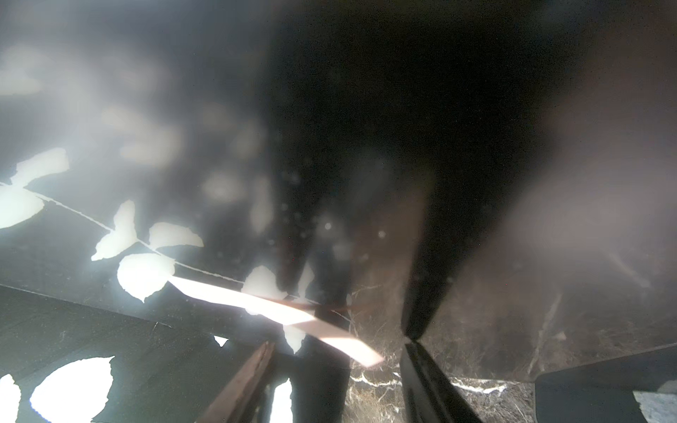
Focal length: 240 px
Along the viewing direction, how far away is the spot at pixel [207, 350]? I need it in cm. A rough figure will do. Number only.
41

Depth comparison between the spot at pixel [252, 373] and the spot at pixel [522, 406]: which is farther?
spot at pixel [522, 406]

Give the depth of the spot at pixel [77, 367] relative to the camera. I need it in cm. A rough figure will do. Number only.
33

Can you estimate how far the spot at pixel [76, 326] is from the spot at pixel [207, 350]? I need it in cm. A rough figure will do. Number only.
18

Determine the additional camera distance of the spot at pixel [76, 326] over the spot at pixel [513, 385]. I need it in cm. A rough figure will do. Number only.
8

